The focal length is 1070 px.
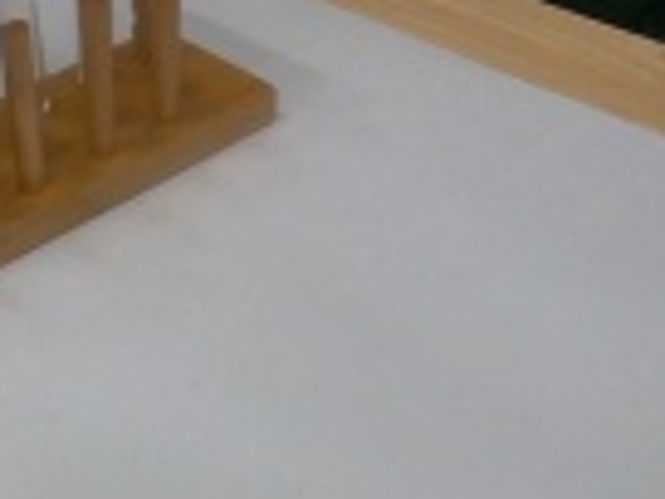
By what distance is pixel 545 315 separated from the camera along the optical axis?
0.338 meters

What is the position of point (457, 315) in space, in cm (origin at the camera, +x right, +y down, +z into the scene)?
(3.5, 2.0, 33.5)

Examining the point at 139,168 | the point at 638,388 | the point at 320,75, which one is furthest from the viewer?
the point at 320,75

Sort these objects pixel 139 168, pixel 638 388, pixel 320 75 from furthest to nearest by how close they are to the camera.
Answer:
pixel 320 75 > pixel 139 168 > pixel 638 388

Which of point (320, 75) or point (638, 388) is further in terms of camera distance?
point (320, 75)

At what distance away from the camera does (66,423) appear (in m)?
0.286

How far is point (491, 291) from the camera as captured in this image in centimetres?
34.4

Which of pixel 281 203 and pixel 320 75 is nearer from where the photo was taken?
pixel 281 203

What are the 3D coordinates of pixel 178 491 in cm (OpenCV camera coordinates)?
(-3.9, 6.2, 27.1)

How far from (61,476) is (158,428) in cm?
3.1

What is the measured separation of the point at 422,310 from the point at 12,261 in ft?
0.427

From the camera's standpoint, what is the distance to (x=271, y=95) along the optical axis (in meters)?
0.402

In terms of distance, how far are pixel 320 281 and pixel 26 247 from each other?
3.75 inches

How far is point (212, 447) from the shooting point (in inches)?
11.18

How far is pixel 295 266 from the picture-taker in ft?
1.140

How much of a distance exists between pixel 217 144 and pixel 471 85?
0.353 feet

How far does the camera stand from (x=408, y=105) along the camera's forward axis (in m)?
0.426

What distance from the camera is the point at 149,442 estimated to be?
0.927ft

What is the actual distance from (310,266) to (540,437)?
9.0 cm

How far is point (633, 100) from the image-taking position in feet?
1.568

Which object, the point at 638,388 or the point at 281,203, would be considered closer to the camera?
the point at 638,388

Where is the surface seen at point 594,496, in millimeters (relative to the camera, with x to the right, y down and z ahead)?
(63, 62, 284)

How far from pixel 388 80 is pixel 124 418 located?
0.203 m
